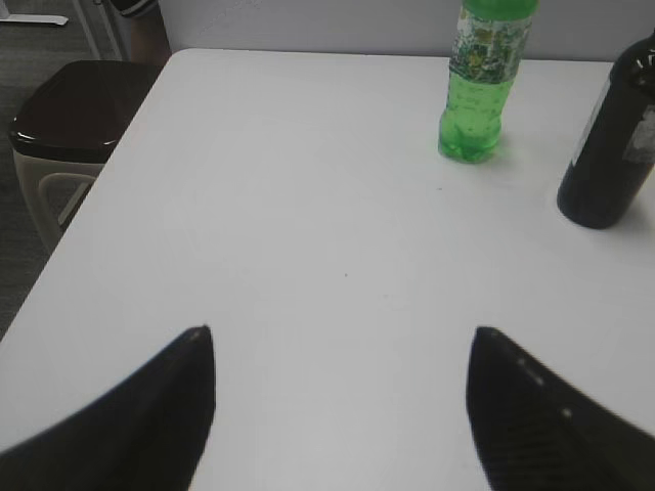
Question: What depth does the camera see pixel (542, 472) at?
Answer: 8.2 cm

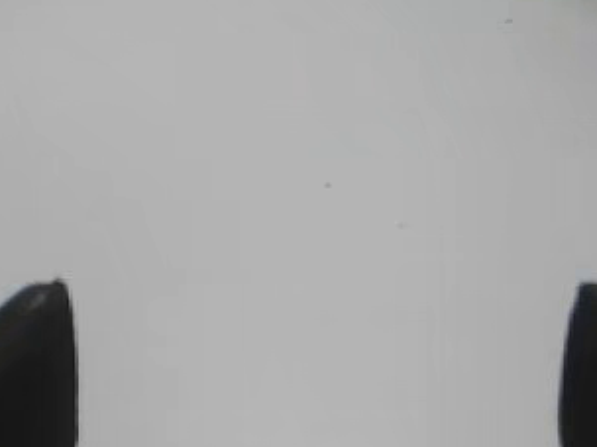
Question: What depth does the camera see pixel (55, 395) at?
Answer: 11.4 cm

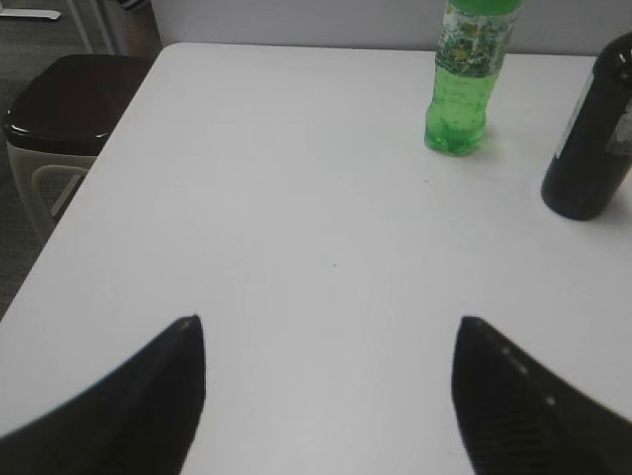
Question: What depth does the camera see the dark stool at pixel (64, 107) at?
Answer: 74.2 cm

